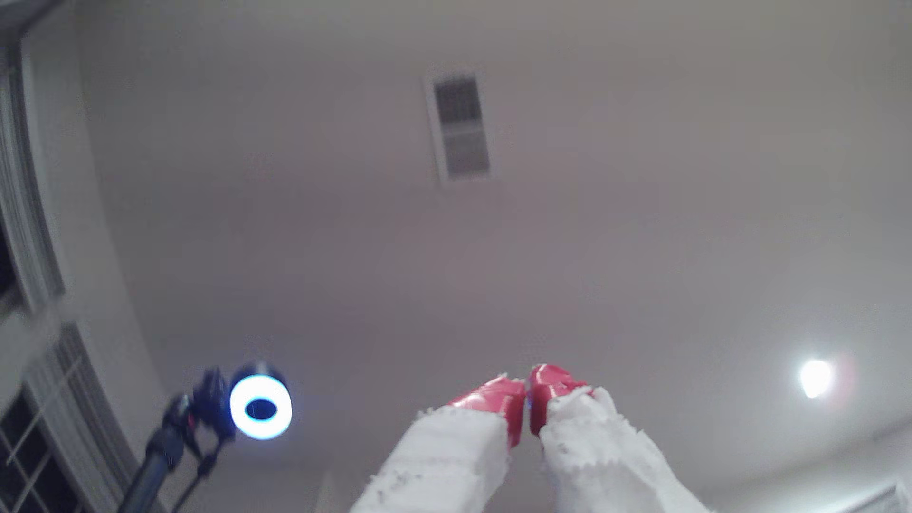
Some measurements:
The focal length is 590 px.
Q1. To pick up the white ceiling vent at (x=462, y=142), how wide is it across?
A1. 9.8 centimeters.

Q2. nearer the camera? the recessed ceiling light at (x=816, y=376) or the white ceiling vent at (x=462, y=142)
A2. The white ceiling vent.

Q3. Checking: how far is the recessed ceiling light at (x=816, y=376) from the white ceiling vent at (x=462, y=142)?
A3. 105.3 centimeters.

